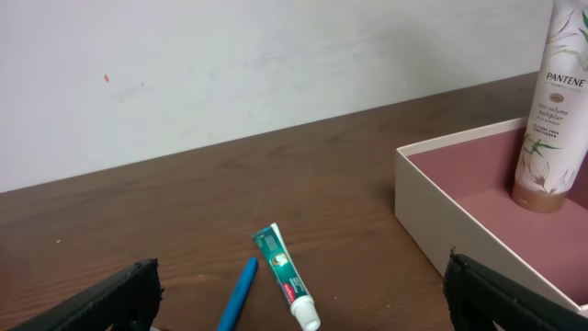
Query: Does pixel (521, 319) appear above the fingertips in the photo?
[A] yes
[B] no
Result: B
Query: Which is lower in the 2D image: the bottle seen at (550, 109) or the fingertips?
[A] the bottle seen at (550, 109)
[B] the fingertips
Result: B
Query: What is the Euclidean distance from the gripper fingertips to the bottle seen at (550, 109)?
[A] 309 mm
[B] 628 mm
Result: A
